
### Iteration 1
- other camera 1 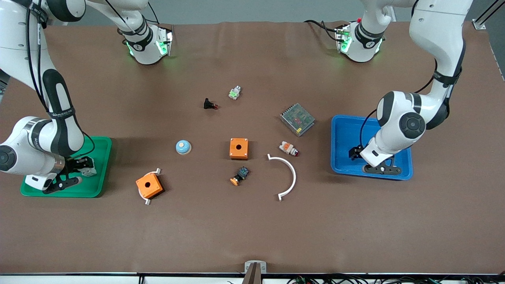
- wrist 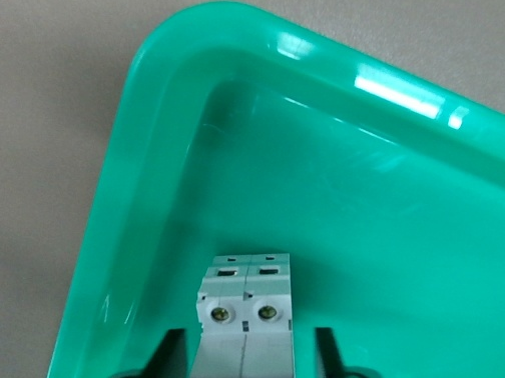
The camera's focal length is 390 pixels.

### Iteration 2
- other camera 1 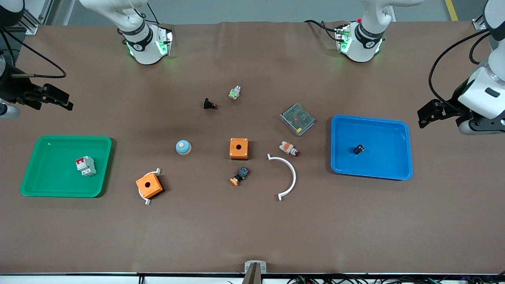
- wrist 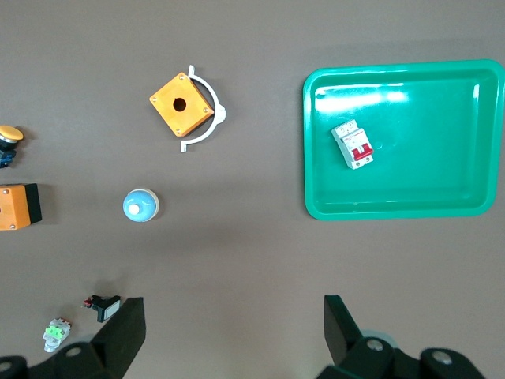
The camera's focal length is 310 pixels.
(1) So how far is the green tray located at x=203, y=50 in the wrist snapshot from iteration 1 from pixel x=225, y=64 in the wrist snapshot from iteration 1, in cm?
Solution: Somewhere around 1.3 centimetres.
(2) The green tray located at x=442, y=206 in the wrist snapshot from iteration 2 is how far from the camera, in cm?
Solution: The camera is 54.5 centimetres from the green tray located at x=442, y=206 in the wrist snapshot from iteration 2.
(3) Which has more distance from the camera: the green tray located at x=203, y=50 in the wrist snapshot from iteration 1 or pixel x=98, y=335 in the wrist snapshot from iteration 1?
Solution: That's pixel x=98, y=335 in the wrist snapshot from iteration 1.
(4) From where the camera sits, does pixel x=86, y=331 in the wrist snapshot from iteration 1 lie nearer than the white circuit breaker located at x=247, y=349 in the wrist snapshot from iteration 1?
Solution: No
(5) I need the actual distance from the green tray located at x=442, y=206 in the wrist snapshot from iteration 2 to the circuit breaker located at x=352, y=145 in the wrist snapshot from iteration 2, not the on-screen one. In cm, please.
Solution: approx 21.5 centimetres
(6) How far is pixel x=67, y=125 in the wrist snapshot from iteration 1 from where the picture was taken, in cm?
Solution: The camera is 17.4 centimetres from pixel x=67, y=125 in the wrist snapshot from iteration 1.
